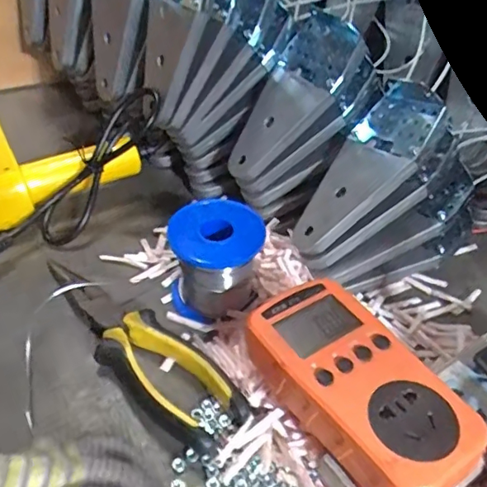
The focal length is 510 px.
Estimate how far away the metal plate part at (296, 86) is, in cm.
38.7
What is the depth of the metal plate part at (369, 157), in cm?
36.4
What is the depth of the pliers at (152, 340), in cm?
31.9
